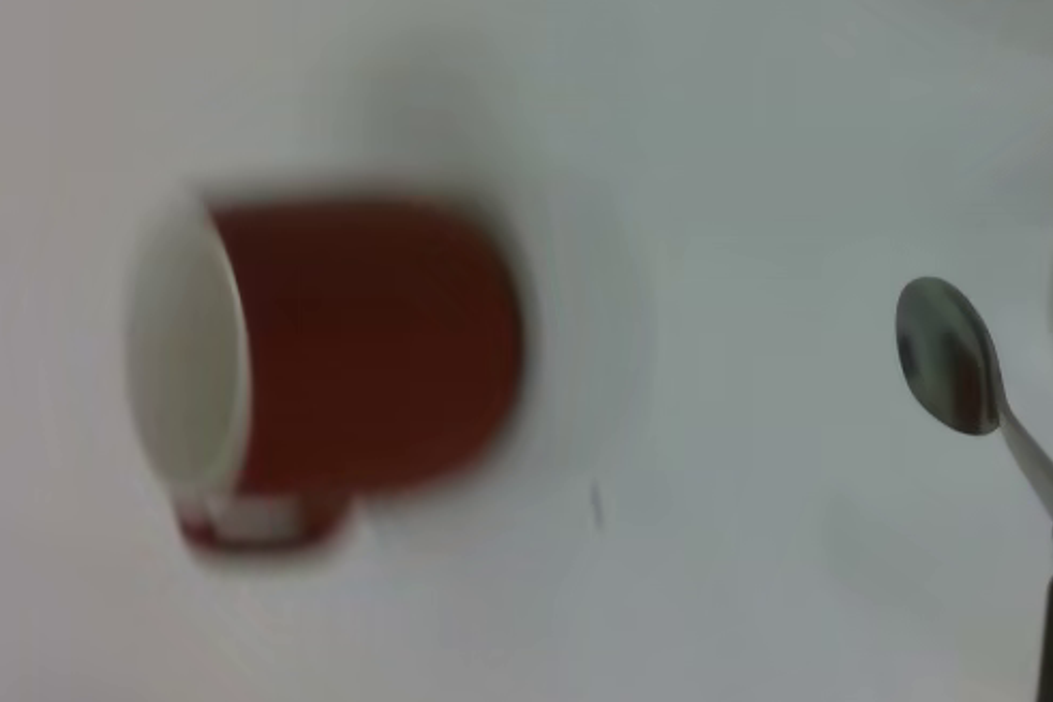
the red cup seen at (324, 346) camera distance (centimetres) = 33.3
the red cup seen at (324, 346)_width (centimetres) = 11.0
